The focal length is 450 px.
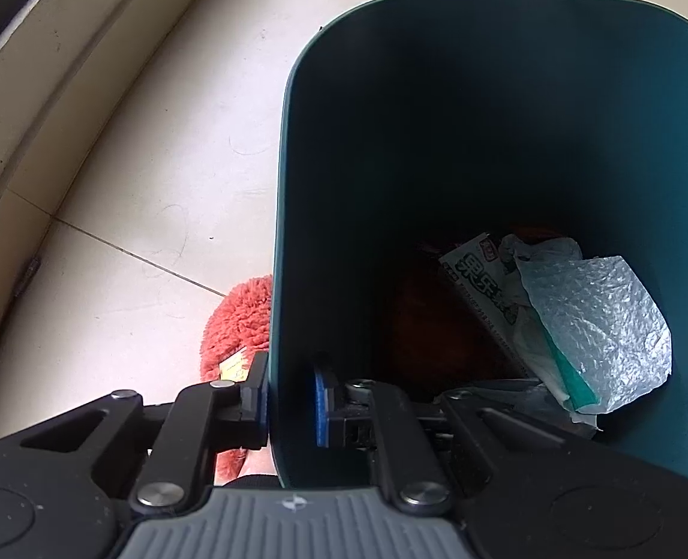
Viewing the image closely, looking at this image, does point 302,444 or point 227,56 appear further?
point 227,56

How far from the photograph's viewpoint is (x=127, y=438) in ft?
0.252

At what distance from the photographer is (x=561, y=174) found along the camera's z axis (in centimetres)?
26.7

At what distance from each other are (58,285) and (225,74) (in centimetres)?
35.7

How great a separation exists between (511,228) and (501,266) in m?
0.033

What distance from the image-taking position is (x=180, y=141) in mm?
516

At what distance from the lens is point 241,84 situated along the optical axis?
527mm

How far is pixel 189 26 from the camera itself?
0.581 m

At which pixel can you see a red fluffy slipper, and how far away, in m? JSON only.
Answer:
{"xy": [237, 322], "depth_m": 0.373}

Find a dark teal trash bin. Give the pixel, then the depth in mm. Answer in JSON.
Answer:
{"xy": [598, 95], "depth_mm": 190}

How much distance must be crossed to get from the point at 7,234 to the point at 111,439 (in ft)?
1.839

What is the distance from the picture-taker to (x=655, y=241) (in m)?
0.233

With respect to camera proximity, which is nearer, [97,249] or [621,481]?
[621,481]

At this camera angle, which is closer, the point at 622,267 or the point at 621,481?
the point at 621,481

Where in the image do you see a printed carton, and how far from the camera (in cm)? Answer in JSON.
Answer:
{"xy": [477, 280], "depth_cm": 36.1}

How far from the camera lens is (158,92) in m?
0.549

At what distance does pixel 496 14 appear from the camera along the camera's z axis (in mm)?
159

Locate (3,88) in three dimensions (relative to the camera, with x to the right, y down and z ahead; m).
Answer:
(-0.406, -0.228, 0.384)

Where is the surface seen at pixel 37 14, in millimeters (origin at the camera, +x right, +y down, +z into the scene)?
(-371, -327, 380)

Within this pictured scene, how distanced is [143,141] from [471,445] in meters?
0.574
